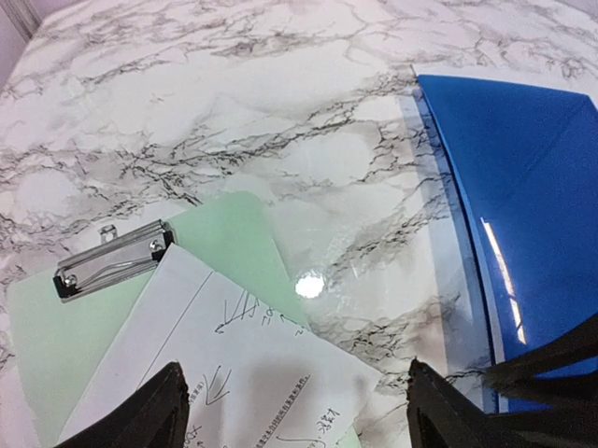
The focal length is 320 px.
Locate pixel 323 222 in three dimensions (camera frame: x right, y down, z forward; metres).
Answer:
(0.017, 0.002, 0.203)

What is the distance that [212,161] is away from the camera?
219 mm

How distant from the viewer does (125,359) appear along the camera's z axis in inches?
6.64

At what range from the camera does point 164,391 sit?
0.07 metres

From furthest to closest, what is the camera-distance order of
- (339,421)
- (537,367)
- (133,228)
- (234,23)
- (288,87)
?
(234,23) → (288,87) → (133,228) → (339,421) → (537,367)

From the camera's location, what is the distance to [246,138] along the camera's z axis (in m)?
0.23

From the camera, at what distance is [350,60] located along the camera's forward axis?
25.7 cm

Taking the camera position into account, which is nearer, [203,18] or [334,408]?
[334,408]

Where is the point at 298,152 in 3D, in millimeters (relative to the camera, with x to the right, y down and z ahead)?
(1, -47, 221)

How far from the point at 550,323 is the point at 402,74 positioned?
23.8 cm

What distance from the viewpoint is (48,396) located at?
15.5 centimetres

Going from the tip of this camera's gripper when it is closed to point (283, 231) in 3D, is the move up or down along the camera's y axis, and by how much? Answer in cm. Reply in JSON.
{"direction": "up", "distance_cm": 4.5}

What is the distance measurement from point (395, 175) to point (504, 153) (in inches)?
4.24

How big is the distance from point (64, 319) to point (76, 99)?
0.21 m

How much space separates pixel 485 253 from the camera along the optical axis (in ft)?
0.64

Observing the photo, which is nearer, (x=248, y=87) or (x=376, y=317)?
(x=376, y=317)

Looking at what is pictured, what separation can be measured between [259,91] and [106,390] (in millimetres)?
248

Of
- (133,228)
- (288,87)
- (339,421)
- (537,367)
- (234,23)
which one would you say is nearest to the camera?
(537,367)

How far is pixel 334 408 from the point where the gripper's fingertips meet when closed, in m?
0.09

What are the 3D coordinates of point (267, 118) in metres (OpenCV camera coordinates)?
(-0.022, -0.077, 0.232)

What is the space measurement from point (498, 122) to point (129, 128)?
1.048 feet

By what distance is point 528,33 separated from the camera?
0.976ft

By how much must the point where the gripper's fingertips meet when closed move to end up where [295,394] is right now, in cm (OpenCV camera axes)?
(-0.1, 4.7, 7.0)

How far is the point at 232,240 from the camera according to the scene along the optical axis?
19.7cm

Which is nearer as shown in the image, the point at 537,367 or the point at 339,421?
the point at 537,367

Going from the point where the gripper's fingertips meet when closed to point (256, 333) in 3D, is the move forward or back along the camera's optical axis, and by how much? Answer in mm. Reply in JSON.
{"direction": "forward", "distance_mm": 83}

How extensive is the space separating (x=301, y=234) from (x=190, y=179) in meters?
0.09
